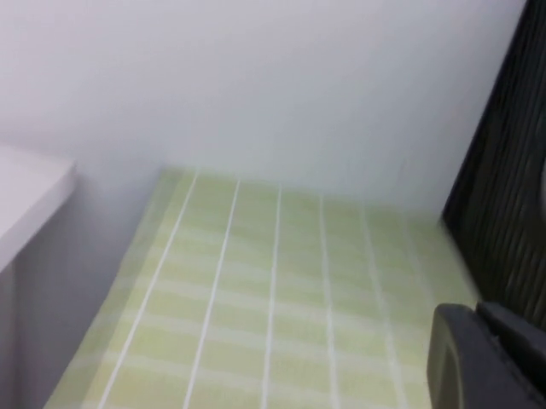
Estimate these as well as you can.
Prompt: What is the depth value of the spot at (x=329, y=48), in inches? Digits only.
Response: 21.5

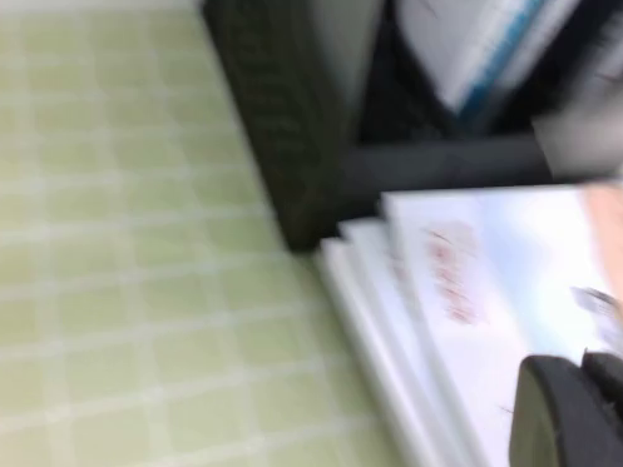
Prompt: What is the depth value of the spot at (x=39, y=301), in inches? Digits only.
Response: 17.4

